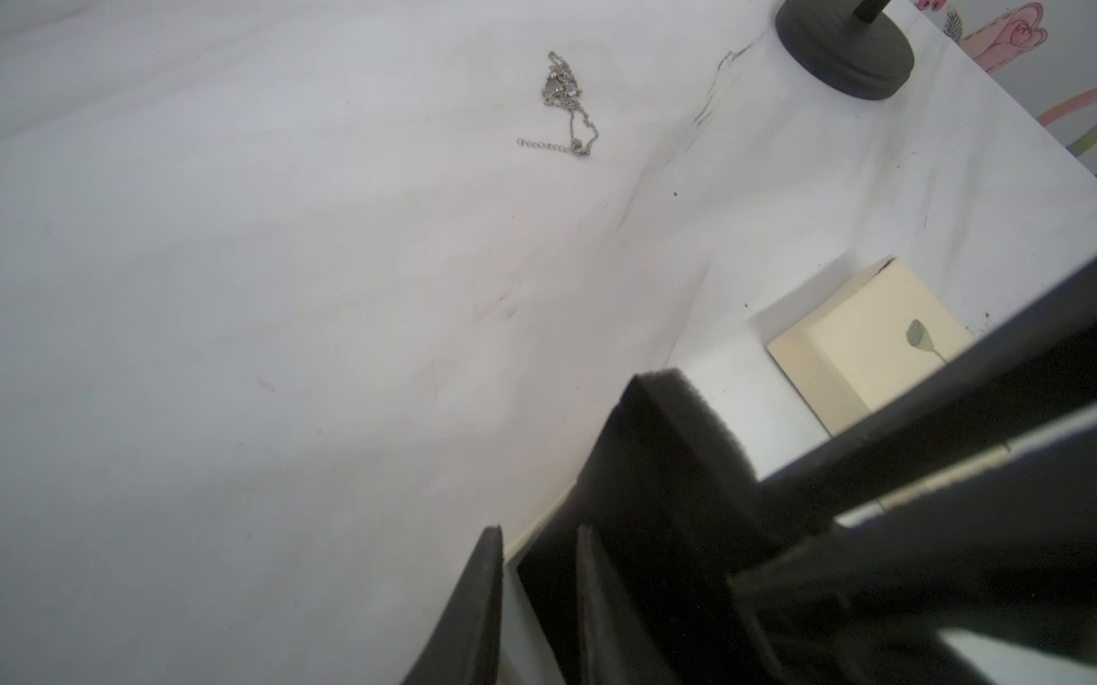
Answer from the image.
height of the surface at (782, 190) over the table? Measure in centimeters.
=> about 0.0 cm
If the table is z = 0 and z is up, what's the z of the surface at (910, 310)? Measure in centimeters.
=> about 2.2 cm
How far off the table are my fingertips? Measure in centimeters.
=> about 3.9 cm
